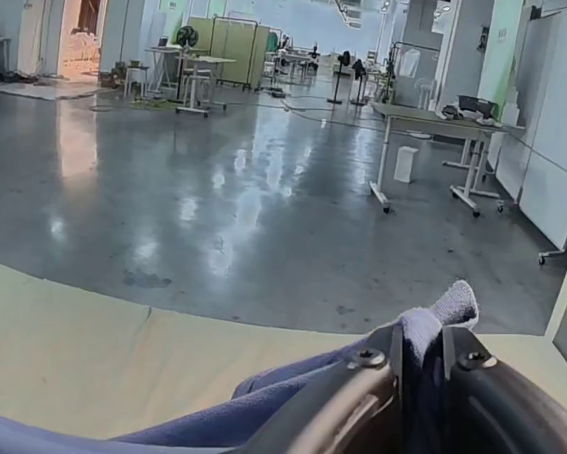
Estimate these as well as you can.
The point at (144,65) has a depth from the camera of 18.8 ft.
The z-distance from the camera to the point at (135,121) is 15.2 ft.
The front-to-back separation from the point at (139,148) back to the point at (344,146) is 2.6 ft.
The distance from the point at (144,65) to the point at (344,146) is 11.4 ft.
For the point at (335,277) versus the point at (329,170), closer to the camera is the point at (335,277).
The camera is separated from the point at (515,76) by 10.3 ft.
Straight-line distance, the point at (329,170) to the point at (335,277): 6.1 ft.
